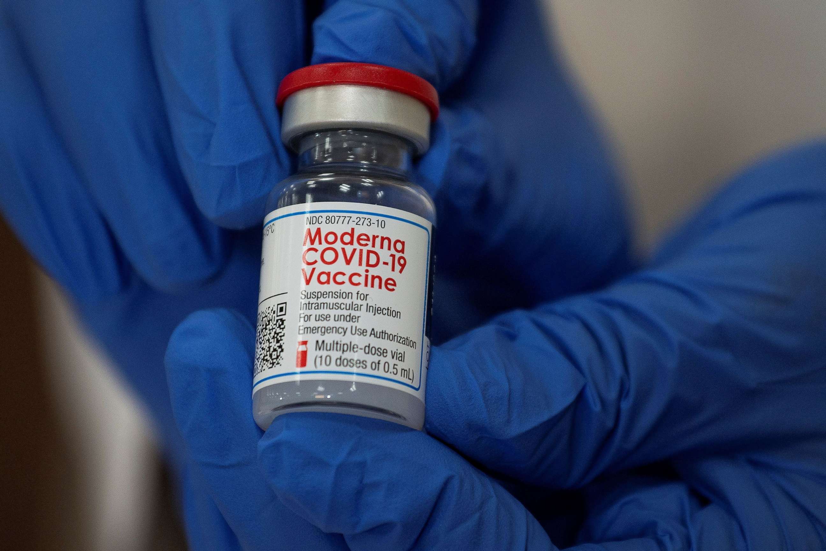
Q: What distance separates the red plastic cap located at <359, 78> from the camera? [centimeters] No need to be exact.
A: 12 centimeters.
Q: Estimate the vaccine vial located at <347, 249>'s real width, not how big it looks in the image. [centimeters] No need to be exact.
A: It measures about 2 centimeters.
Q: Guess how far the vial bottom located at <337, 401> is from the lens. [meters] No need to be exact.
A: The camera is 0.11 meters from the vial bottom located at <337, 401>.
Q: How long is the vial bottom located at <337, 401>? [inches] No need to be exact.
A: close to 1 inch
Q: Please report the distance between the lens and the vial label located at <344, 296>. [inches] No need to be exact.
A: Looks like 4 inches.
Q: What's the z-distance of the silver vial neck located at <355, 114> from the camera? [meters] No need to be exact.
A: The depth is 0.12 meters.
